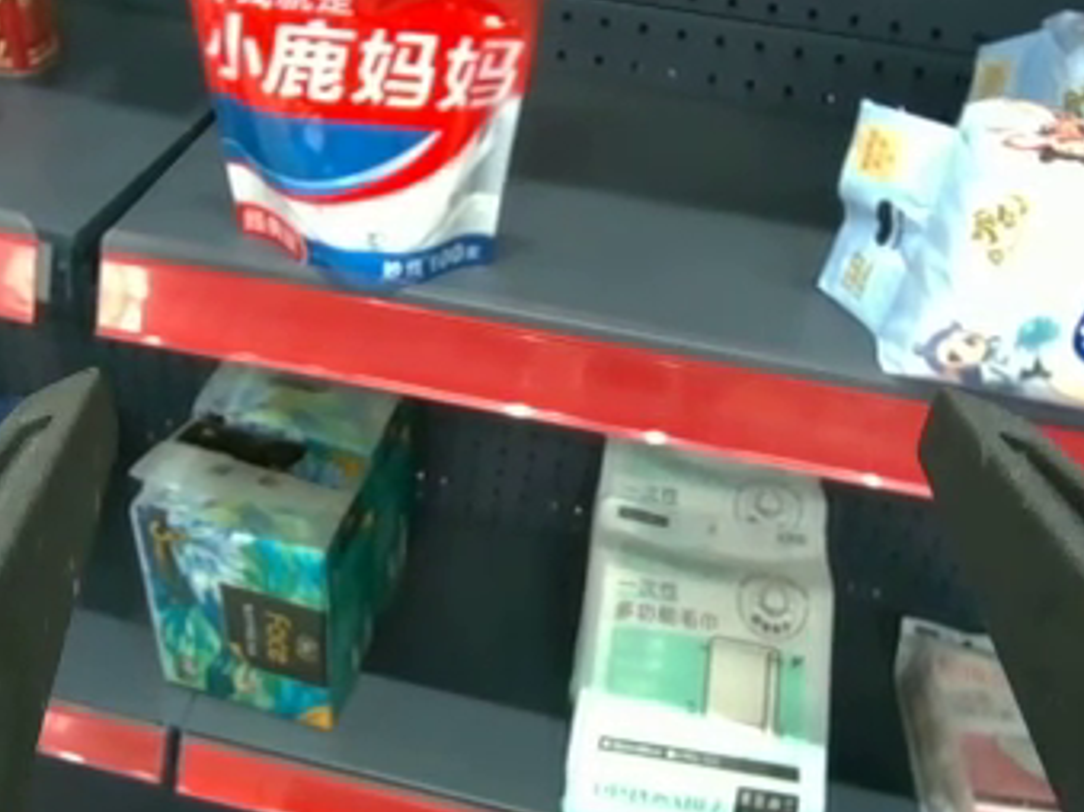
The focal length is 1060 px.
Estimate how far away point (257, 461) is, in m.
0.68
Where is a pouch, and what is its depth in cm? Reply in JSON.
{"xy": [353, 68], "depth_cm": 43.3}
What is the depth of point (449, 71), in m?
0.43
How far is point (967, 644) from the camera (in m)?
0.81
